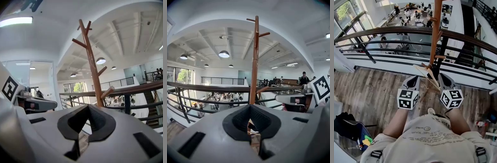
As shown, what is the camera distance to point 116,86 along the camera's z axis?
6.217 m

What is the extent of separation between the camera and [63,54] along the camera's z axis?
1.700 meters

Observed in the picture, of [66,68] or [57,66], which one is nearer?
[57,66]

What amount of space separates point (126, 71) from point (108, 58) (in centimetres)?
324.2

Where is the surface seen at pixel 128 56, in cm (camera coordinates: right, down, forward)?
(620.8, -353.2, 430.2)

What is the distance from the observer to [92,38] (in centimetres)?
265.5

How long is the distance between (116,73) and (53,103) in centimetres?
805.2

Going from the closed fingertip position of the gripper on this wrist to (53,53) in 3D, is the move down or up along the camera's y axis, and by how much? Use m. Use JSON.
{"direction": "up", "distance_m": 1.601}

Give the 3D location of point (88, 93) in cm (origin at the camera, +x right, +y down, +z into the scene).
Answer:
(12.1, 21.2, 80.8)

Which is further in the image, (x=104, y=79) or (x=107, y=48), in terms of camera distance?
(x=104, y=79)

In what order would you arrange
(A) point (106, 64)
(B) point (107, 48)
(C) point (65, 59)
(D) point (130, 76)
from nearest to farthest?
(C) point (65, 59), (B) point (107, 48), (D) point (130, 76), (A) point (106, 64)

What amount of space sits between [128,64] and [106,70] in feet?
11.317

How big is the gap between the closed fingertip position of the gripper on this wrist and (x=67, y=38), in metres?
2.439

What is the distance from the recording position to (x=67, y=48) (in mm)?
1449

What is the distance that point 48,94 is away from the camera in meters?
4.068

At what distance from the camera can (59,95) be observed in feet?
7.269

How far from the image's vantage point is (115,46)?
3.424m

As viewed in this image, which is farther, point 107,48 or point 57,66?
point 107,48

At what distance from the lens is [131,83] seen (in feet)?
14.747

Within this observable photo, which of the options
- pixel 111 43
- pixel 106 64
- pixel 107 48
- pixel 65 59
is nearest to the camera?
pixel 65 59

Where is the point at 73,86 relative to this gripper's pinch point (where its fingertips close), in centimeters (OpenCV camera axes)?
(-125.3, 70.9, 788.9)

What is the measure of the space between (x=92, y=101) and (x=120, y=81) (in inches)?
243.95

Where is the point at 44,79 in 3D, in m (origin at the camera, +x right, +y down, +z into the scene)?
(-3.832, -0.215, 4.548)

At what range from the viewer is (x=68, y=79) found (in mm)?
6742

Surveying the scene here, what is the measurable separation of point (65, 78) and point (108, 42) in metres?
6.323

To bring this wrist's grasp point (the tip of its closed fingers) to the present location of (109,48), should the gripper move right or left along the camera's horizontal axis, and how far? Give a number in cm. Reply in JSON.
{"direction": "right", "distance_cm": 271.6}

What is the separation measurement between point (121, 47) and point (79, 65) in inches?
218.75
